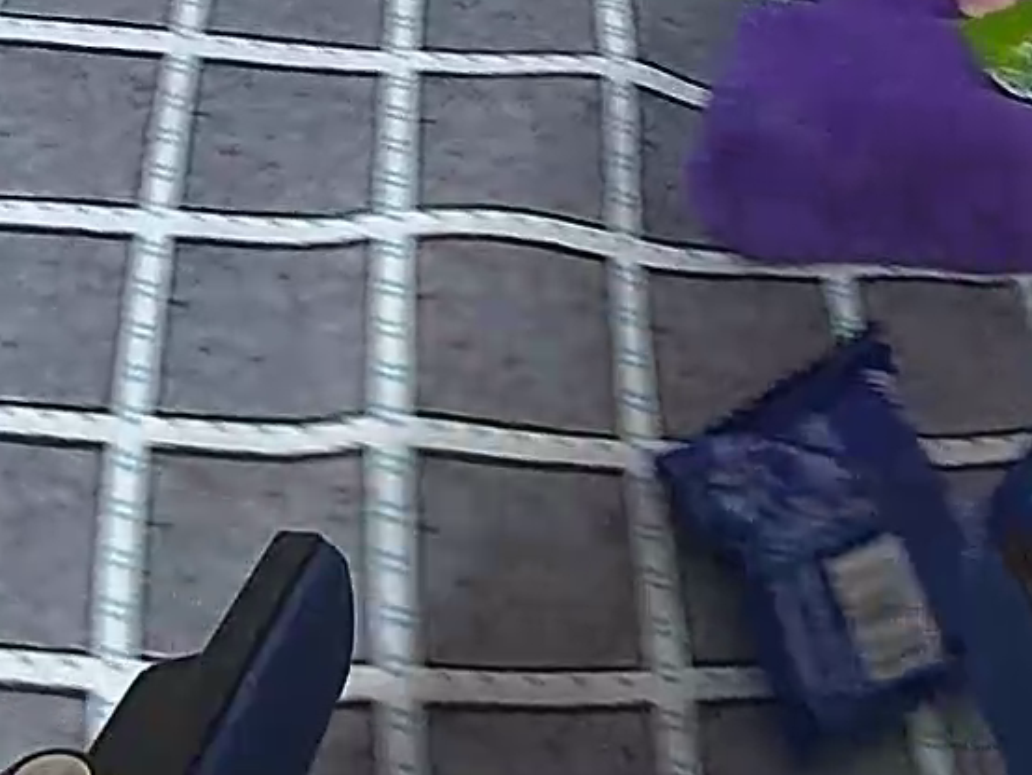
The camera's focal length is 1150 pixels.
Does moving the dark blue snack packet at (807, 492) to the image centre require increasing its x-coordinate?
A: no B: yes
A: no
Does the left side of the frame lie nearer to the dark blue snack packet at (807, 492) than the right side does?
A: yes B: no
B: no
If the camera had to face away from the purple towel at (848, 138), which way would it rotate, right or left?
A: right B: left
B: left
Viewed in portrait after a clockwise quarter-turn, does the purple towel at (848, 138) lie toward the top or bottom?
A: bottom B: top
A: bottom
